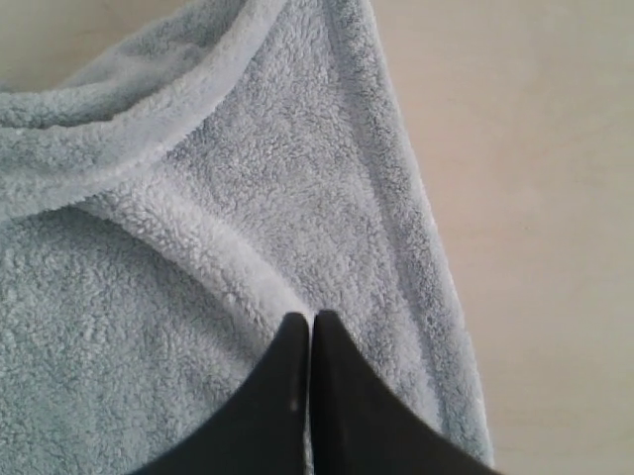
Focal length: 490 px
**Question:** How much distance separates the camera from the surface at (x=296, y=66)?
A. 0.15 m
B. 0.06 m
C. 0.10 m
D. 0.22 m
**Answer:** D

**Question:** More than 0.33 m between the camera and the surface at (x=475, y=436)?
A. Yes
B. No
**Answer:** B

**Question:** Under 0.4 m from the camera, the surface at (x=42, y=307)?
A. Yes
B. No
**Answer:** A

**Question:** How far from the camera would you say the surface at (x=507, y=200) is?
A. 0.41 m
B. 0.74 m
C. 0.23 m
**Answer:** C

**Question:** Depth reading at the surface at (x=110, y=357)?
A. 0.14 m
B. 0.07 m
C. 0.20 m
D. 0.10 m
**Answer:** C

